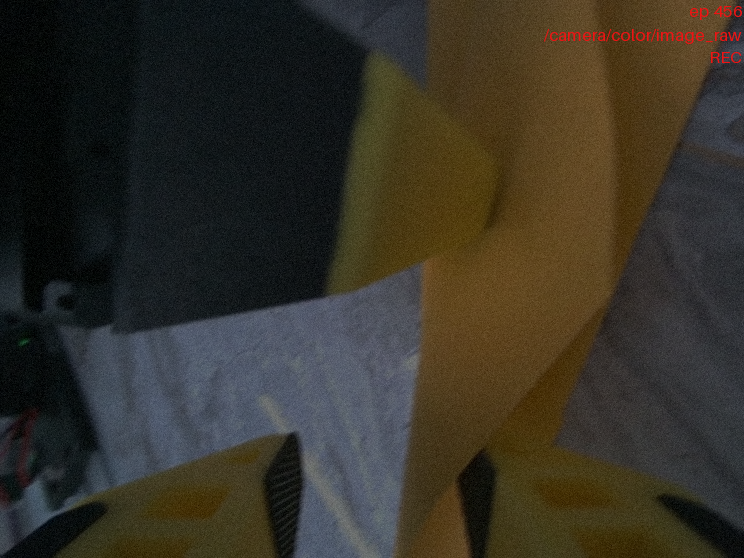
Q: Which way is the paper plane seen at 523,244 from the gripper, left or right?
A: Right
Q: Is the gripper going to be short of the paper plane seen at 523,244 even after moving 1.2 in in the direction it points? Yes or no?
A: No
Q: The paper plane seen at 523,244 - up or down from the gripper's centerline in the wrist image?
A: Up
